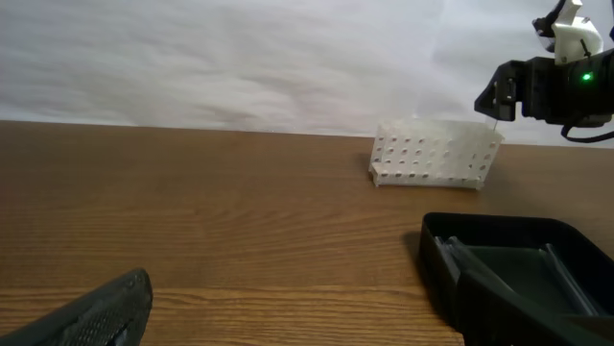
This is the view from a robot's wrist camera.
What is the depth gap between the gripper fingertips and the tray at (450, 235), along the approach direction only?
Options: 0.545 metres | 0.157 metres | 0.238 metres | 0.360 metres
0.238 metres
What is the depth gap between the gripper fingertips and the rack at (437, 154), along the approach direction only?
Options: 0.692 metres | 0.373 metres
0.373 metres
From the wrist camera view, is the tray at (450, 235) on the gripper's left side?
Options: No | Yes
No
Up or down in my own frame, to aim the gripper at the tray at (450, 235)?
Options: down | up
down
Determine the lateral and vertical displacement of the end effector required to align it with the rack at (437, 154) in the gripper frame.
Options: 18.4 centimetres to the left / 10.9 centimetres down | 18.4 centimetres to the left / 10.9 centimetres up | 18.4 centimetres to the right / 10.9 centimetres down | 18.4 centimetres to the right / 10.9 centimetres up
18.4 centimetres to the right / 10.9 centimetres down
